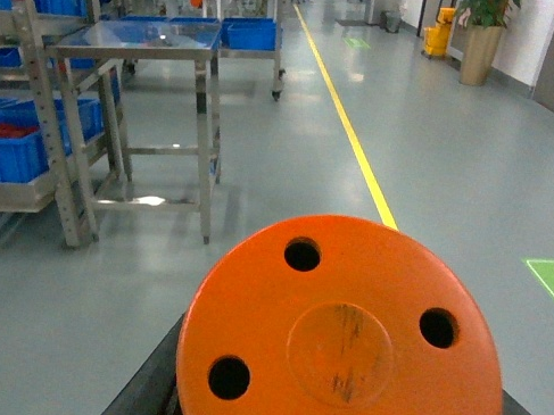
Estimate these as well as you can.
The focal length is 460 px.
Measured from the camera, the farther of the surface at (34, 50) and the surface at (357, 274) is the surface at (34, 50).
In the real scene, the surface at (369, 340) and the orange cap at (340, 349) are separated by 4 mm, point to point.
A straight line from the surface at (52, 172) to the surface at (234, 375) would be 1759 mm long.
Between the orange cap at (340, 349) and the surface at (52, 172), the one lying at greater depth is the surface at (52, 172).
